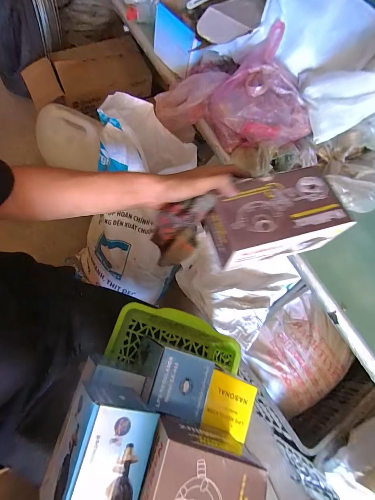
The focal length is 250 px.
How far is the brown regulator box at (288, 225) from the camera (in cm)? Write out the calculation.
Endpoints: (207, 231), (339, 200)
Physical size ≈ 20.1 cm
Apparent size = √((339 − 207)² + (231 − 200)²) = 136 px
Distance = focal length × physical size / apparent size = 250 × 20.1 / 136 = 36.9 cm
